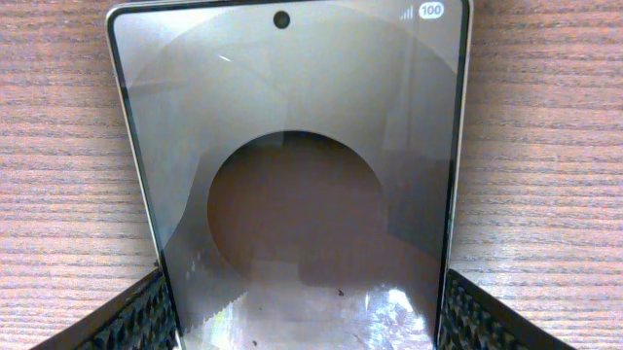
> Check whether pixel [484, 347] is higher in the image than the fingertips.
no
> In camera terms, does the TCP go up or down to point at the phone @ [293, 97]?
up
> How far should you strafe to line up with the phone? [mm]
left by 4 millimeters
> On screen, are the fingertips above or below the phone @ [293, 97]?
below
